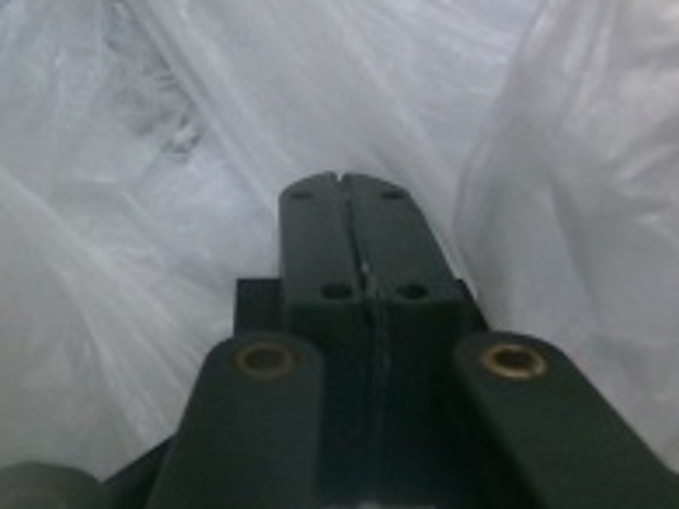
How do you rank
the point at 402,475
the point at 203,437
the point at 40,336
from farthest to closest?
the point at 40,336
the point at 402,475
the point at 203,437

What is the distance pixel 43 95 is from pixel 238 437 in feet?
0.242

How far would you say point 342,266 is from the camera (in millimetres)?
86

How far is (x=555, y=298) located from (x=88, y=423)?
6.8 centimetres

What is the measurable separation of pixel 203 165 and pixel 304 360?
2.07 inches

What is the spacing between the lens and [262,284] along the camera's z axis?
90 mm

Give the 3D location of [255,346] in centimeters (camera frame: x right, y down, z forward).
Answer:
(-0.8, 0.9, 7.4)

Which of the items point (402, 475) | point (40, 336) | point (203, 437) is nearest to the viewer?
point (203, 437)

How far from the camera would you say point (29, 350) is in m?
0.101

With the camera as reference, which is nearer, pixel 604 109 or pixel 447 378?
pixel 447 378

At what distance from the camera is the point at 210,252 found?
0.366 ft

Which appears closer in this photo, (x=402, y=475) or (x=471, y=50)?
(x=402, y=475)

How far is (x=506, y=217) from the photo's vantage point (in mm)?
116

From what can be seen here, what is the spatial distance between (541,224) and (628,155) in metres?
0.017

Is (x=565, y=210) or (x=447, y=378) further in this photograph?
(x=565, y=210)

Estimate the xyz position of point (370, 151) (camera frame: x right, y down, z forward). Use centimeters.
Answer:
(0.5, -1.6, 11.7)

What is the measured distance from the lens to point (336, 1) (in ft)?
0.395

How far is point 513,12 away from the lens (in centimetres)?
13.2

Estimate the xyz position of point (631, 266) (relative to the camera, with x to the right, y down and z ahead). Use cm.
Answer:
(4.2, 0.1, 11.3)

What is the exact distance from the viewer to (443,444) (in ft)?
0.258

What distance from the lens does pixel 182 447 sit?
60mm

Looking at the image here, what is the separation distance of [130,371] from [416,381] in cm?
4.5
